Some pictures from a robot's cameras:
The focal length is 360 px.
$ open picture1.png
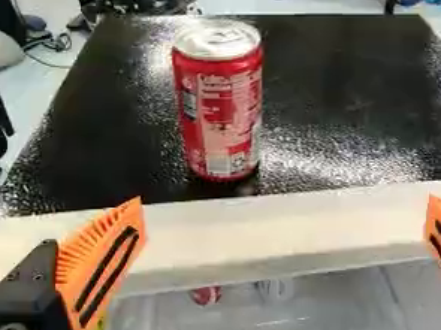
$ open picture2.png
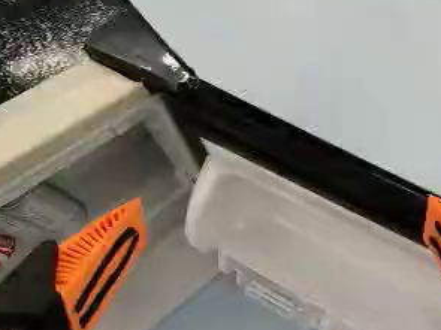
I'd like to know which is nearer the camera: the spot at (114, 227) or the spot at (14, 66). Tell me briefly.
The spot at (114, 227) is closer to the camera.
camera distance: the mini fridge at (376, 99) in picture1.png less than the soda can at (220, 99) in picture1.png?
no
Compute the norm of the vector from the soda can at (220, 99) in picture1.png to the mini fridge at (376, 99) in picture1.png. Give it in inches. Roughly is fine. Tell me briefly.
Somewhere around 8 inches.
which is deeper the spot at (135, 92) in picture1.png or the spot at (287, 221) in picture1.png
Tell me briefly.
The spot at (135, 92) in picture1.png is further.
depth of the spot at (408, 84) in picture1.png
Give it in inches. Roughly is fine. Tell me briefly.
14 inches, roughly.
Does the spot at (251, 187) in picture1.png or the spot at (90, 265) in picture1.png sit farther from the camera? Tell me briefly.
That's the spot at (251, 187) in picture1.png.
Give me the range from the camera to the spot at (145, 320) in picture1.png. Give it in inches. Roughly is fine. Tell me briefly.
Around 20 inches.
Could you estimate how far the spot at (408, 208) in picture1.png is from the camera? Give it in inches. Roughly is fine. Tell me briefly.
Depth: 9 inches.
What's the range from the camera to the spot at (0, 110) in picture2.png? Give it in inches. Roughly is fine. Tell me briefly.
The spot at (0, 110) in picture2.png sits about 11 inches away.
